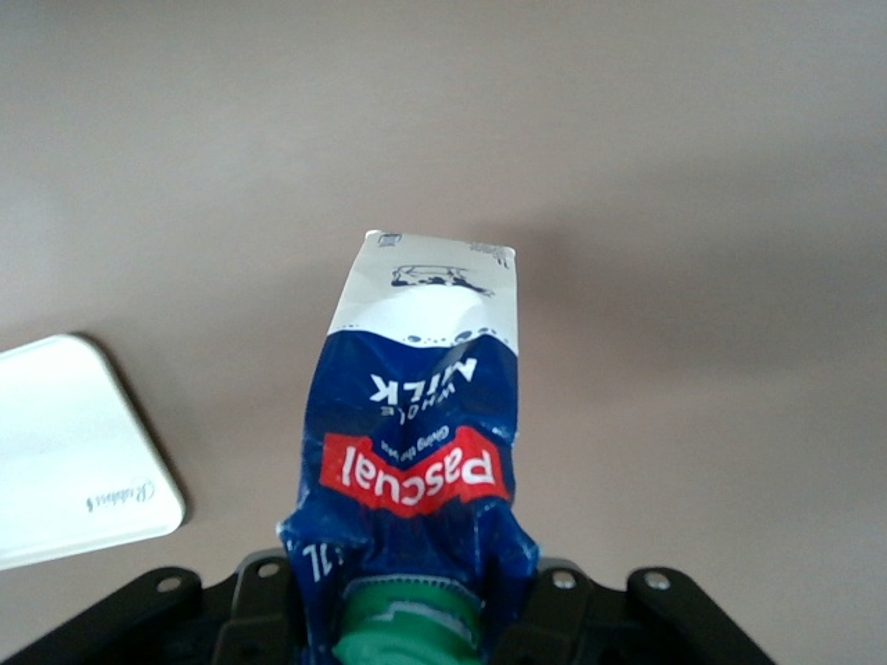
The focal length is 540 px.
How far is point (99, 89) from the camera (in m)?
0.405
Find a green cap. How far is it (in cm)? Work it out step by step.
Location: (410, 618)
Endpoints: (340, 620), (480, 620)
Size in the image = 480 - 340 = 140 px
Physical size ≈ 2.8 cm
Distance = focal length · physical size / size in the image = 540 · 2.8 / 140 = 10.8 cm
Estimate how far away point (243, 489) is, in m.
0.520
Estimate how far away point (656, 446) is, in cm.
45.2
